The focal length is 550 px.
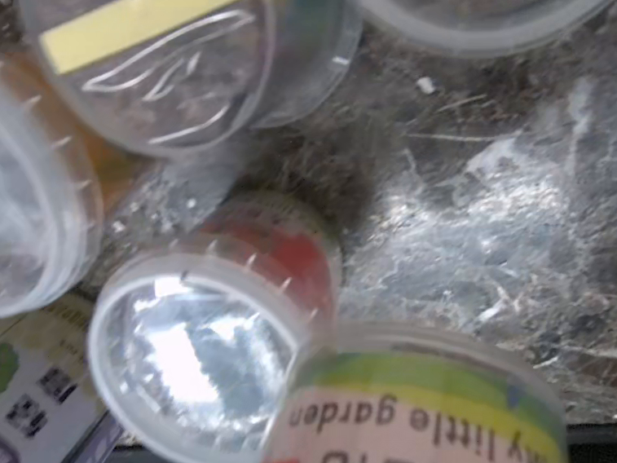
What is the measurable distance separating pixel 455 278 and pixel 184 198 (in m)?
0.103

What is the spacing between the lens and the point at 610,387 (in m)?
0.195

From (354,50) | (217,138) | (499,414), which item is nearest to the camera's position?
(499,414)

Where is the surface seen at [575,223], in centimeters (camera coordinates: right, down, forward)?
(8.9, -0.2, 17.4)

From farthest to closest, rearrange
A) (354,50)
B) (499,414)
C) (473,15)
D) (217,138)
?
(354,50), (217,138), (473,15), (499,414)

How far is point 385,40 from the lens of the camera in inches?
6.62

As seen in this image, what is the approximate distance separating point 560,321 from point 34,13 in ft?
0.583

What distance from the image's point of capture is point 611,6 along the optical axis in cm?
14.8

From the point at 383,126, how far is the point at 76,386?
144mm

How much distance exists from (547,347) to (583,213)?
2.03 inches

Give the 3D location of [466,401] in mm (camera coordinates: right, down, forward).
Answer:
(24, 24, 79)

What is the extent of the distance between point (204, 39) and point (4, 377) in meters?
0.147

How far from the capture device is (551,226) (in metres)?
0.177

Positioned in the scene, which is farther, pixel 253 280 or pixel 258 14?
pixel 253 280

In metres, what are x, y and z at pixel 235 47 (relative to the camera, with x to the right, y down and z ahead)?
(-0.014, -0.034, 0.113)

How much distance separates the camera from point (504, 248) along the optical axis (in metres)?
0.184

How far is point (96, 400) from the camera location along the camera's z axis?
21.4 centimetres

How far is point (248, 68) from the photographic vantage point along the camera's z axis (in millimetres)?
115

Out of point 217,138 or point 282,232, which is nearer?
point 217,138

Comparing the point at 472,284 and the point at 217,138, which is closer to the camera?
the point at 217,138

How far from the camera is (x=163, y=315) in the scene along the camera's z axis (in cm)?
15.1

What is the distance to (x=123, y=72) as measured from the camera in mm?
122
